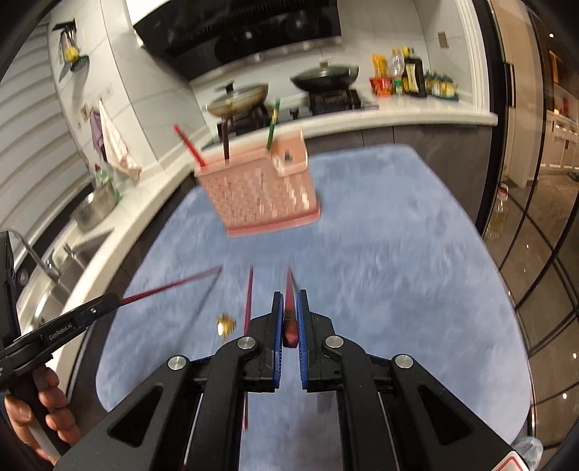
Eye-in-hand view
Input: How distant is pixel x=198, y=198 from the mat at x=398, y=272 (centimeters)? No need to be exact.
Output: 57 centimeters
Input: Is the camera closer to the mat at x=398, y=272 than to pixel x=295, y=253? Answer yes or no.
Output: yes
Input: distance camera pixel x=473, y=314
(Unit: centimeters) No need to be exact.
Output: 19 centimeters
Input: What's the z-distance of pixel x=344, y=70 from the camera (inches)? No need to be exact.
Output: 27 inches
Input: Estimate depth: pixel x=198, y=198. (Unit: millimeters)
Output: 614 millimeters
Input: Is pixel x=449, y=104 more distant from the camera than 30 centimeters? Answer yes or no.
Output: yes
